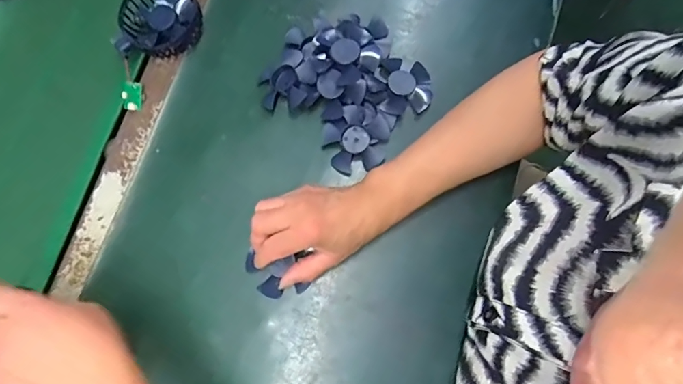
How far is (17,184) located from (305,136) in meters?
0.389

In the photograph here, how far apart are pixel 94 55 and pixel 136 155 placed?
0.179 m

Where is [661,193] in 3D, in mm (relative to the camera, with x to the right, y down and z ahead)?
(189, 1, 252)

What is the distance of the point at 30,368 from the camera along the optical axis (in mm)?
312

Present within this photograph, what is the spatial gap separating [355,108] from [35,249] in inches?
18.16

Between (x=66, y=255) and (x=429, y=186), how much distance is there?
1.277 ft

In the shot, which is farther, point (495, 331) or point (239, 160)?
point (239, 160)

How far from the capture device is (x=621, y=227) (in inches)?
10.53

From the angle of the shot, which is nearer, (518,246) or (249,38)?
(518,246)

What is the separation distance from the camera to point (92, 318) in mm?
343

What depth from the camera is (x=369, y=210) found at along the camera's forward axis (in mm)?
418

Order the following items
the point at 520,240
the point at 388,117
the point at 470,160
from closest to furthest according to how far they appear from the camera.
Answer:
the point at 520,240, the point at 470,160, the point at 388,117

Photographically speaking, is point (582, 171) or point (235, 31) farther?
point (235, 31)

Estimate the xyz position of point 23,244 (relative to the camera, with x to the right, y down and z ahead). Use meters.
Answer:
(-0.414, 0.069, 0.555)

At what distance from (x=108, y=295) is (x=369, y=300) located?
10.97 inches

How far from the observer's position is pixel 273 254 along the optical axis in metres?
0.404

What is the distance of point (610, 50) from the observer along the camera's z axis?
1.126 feet

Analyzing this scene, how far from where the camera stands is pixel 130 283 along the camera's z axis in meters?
0.466

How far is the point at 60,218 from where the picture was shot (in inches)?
22.80

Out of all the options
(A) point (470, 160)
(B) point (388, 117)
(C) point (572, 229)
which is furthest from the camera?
(B) point (388, 117)

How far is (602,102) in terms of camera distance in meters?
0.328

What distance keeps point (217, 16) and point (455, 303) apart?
0.419 meters

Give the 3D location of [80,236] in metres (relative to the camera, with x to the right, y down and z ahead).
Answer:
(-0.281, 0.048, 0.460)
